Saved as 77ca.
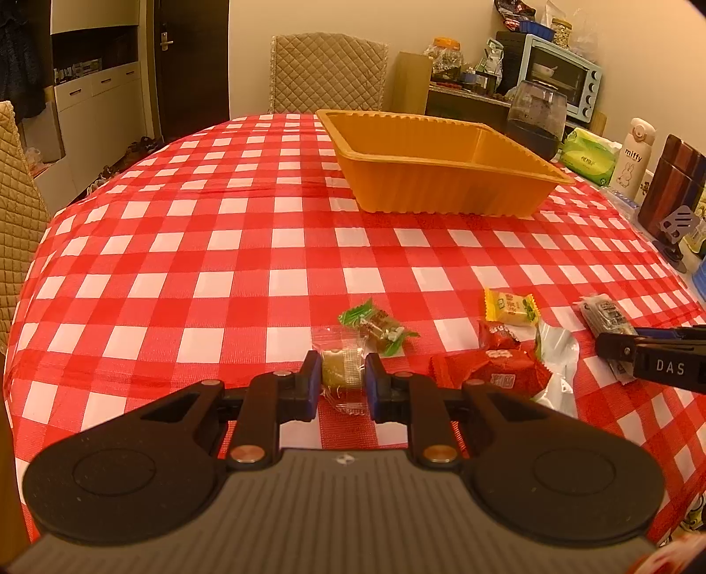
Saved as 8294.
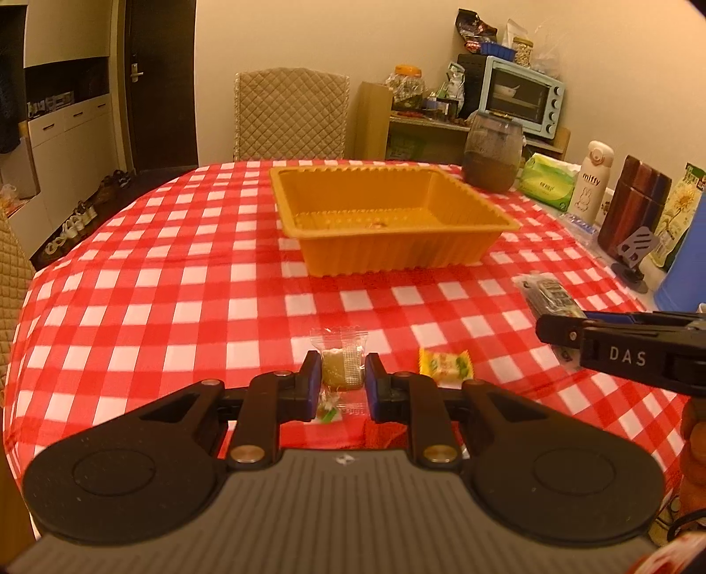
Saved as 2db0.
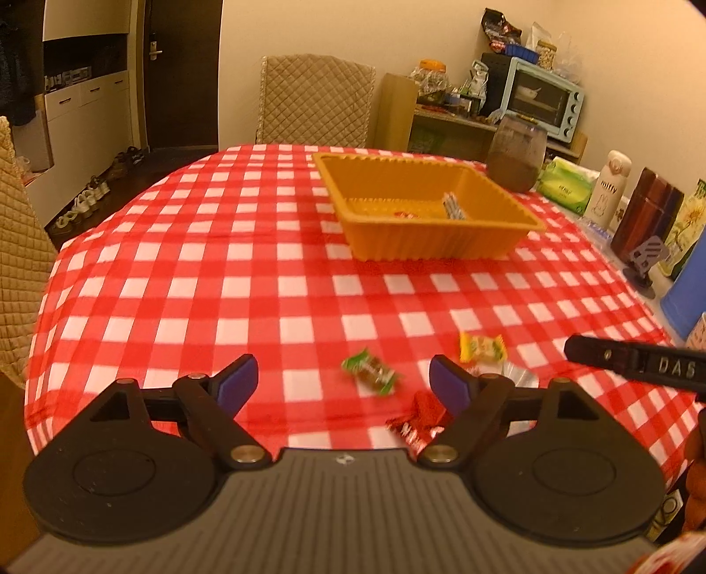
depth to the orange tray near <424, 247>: 361 mm
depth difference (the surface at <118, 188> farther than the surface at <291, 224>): 1666 mm
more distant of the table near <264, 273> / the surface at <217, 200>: The surface at <217, 200>
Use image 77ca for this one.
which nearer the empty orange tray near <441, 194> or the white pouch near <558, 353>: The white pouch
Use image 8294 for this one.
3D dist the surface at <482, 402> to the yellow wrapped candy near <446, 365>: 182 mm
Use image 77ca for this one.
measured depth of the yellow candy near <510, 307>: 218 mm
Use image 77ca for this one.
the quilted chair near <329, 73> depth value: 1045 mm
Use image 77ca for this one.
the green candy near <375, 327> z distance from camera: 192 mm
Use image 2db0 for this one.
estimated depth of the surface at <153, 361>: 228 mm
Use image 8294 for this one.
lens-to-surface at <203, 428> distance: 71 mm
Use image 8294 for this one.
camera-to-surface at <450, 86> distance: 1217 mm
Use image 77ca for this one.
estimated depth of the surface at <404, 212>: 320 mm
